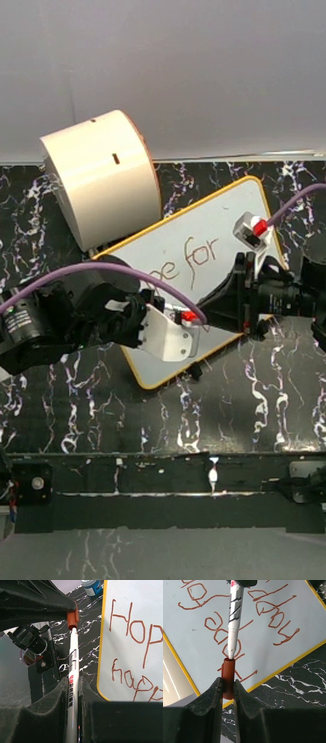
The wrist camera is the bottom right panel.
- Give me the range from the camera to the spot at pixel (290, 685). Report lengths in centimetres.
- 40.3 centimetres
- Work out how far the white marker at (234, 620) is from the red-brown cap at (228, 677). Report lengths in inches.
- 1.9 inches
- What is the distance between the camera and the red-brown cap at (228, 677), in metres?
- 0.132 metres
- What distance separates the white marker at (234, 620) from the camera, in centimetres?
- 11.7 centimetres
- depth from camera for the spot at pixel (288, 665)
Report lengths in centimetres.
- 25.7 centimetres
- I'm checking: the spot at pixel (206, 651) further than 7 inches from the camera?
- yes
